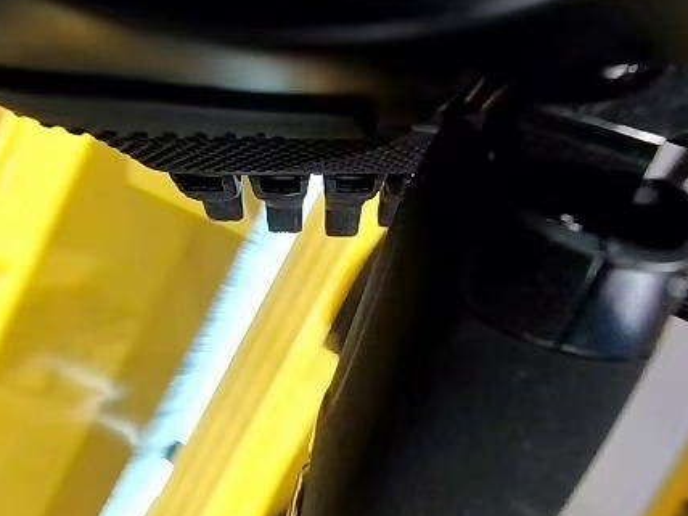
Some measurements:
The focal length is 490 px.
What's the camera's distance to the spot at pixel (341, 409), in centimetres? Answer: 8.1 centimeters.
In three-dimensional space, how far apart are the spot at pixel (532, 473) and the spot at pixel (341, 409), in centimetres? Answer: 3.0 centimeters.
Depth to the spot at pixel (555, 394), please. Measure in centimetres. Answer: 6.5 centimeters.
